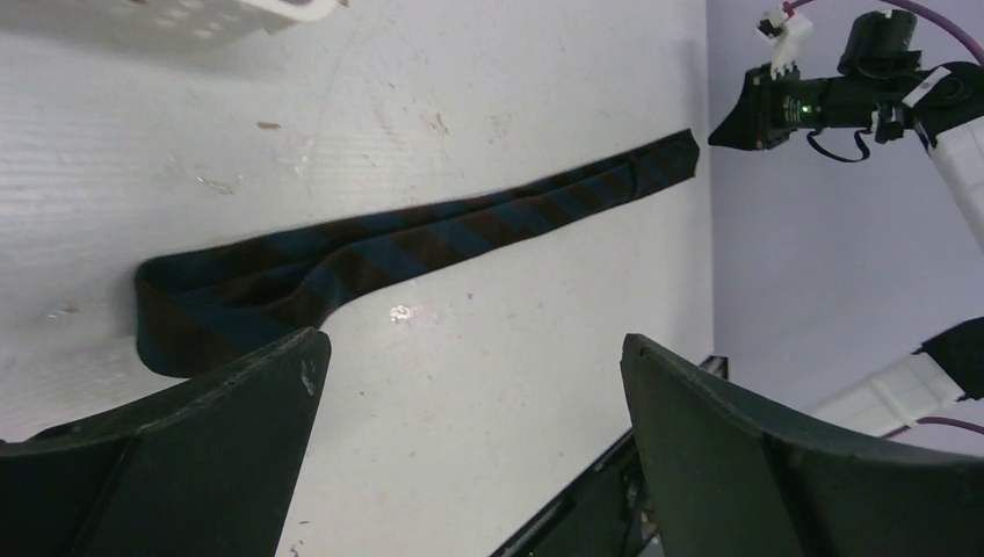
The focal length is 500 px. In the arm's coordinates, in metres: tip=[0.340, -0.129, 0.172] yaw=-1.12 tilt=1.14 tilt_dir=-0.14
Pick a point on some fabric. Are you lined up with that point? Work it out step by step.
Fabric: at (226, 296)
Spot straight below the gripper: (240, 311)
Gap right in the image ≈ -0.003 m
Gap up in the image ≈ 0.007 m
Image right, in the arm's axes = (cos(yaw), sin(yaw)) = (cos(-1.12), sin(-1.12)) = (0.436, -0.900)
Image up, in the arm's axes = (-sin(yaw), cos(yaw)) = (0.900, 0.436)
Move = gap right × image right + gap up × image up = -0.003 × (0.436, -0.900) + 0.007 × (0.900, 0.436) = (0.005, 0.006) m
Target = tip + move = (0.340, -0.129) + (0.005, 0.006) = (0.345, -0.123) m
Distance to move = √(0.005² + 0.006²) = 0.008 m
Lined up (within 0.02 m)? 0.008 < 0.02, so yes
